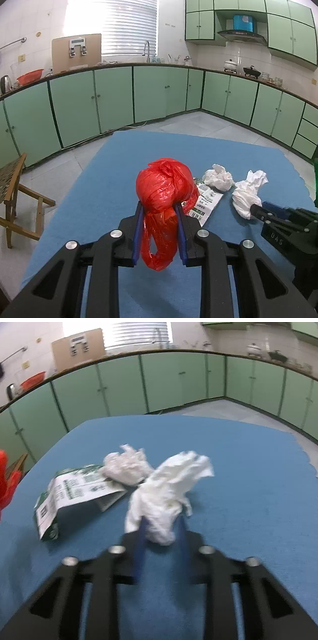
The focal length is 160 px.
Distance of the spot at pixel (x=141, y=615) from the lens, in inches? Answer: 3.5
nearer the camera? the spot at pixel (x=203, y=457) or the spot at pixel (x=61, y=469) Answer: spot at pixel (x=203, y=457)
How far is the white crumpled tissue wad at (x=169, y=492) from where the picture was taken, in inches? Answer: 5.6
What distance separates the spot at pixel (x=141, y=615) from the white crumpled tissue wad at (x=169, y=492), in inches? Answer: 4.4
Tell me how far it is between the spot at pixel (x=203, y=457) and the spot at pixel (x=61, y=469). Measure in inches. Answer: 9.5
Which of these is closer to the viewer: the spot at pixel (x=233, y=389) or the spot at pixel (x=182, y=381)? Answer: spot at pixel (x=182, y=381)
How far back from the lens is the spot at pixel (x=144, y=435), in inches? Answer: 11.1
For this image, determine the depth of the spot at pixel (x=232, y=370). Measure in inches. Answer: 60.9
